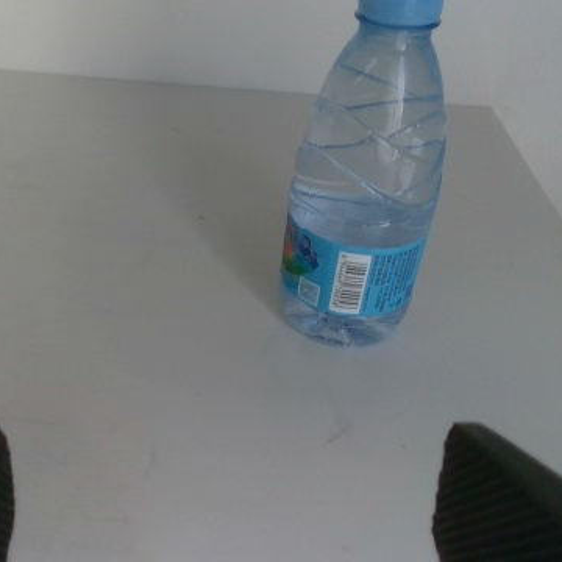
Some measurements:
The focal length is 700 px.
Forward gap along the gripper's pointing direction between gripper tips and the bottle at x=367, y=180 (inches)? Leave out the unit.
7.2
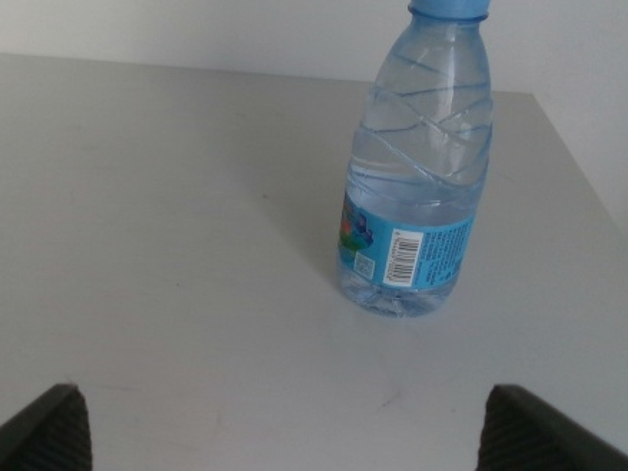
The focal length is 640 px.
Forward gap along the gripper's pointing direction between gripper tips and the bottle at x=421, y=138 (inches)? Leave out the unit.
7.0
